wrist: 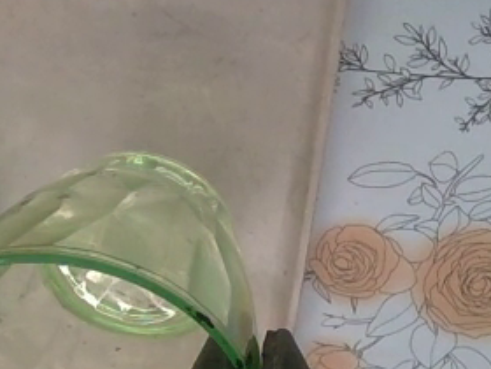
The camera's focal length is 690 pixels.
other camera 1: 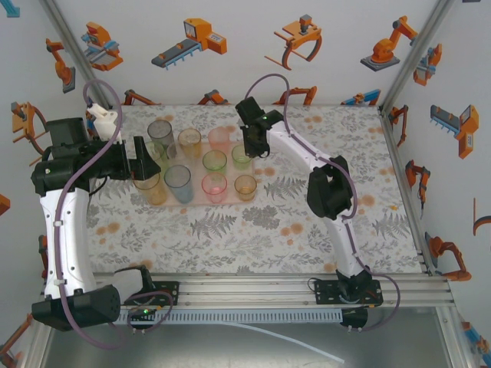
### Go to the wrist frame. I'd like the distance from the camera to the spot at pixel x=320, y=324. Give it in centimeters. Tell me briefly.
About 23.2 centimeters from the camera.

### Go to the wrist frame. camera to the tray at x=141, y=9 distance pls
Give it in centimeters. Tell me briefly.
20.5 centimeters or so.

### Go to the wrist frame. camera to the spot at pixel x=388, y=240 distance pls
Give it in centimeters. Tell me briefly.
Roughly 22.1 centimeters.

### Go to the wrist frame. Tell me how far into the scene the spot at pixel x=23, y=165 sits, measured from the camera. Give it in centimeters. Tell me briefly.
22.3 centimeters.

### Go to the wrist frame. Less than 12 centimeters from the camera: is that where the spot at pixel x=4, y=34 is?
no

